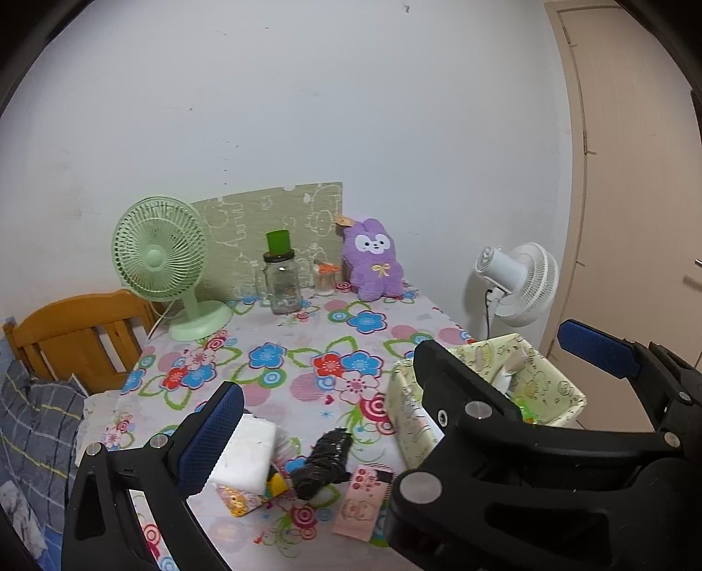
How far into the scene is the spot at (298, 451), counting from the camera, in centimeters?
30.5 cm
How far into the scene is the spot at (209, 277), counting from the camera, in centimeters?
67.2 cm
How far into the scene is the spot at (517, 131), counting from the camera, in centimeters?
71.3 cm
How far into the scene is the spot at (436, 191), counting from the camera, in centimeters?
75.4 cm
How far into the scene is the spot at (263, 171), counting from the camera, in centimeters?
59.9 cm
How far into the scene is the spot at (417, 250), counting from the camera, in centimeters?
82.3 cm
